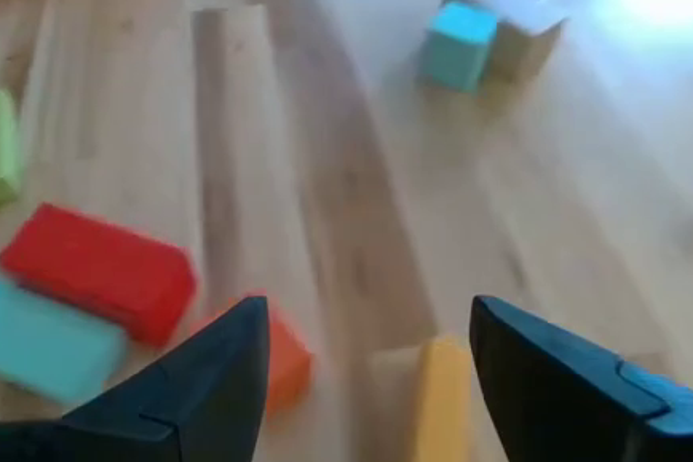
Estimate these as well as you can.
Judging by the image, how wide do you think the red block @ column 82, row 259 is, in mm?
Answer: Close to 31 mm.
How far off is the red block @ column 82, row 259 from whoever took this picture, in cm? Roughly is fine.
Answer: Depth: 18 cm.
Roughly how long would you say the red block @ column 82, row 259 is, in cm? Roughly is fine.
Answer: Looks like 7 cm.
